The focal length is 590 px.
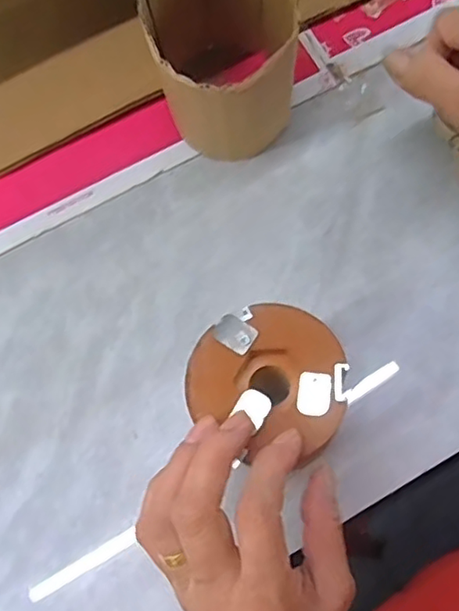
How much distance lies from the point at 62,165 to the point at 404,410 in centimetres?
29.1

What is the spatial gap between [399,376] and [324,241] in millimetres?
106

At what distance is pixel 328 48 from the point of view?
0.449 meters

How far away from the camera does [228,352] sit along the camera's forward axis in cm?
28.5

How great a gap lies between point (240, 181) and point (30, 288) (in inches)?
6.32

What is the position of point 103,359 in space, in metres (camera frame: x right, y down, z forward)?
(-0.080, 0.037, 0.398)

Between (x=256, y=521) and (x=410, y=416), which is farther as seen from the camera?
(x=410, y=416)

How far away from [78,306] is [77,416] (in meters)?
0.074

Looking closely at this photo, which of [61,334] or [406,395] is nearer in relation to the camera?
[406,395]

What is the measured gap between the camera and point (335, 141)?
16.78 inches

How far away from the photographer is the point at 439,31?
31.4 centimetres

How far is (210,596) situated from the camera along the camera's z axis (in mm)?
233

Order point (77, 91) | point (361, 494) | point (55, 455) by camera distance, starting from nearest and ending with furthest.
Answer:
point (361, 494) → point (55, 455) → point (77, 91)

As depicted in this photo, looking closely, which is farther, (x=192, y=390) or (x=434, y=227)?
(x=434, y=227)

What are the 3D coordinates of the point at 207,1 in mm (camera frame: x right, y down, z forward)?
(-10, -188, 389)

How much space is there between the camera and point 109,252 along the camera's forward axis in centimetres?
41.9

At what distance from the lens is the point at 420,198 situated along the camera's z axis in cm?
40.2

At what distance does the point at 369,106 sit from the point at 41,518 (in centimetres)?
35.5

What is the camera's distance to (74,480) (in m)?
0.373

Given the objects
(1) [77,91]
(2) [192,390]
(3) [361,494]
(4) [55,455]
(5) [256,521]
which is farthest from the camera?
(1) [77,91]

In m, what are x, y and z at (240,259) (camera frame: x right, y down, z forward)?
(0.010, -0.030, 0.408)

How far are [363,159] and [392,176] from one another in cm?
2.4

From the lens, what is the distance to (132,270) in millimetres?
414
